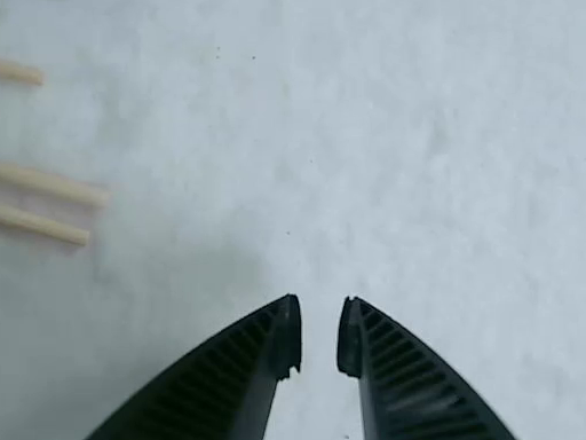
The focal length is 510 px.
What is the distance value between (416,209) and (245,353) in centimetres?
8.5

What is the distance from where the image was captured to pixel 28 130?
5.47 inches

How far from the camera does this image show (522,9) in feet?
0.658

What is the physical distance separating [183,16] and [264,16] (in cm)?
2.5

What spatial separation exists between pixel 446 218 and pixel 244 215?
68 mm

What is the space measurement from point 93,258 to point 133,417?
2.33 inches

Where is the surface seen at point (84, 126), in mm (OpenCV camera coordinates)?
(-56, -25, 143)

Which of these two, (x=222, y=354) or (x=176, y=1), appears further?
(x=176, y=1)

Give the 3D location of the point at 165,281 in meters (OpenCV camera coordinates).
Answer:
(-0.034, 0.016, 0.140)

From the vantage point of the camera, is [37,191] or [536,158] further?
[536,158]

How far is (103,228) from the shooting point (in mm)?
139

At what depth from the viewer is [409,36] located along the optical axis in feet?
0.596

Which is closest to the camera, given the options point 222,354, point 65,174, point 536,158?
point 222,354

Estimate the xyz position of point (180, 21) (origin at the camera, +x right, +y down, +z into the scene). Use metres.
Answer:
(-0.033, -0.059, 0.158)

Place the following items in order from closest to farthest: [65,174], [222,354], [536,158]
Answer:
[222,354]
[65,174]
[536,158]

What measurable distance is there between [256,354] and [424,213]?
3.34 inches

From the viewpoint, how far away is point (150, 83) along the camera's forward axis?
151 millimetres

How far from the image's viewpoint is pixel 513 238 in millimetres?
175

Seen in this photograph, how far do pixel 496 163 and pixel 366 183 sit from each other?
0.171ft

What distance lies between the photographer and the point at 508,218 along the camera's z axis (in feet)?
0.580

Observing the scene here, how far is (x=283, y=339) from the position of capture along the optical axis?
0.381 feet

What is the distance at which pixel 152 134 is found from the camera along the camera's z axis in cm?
14.8
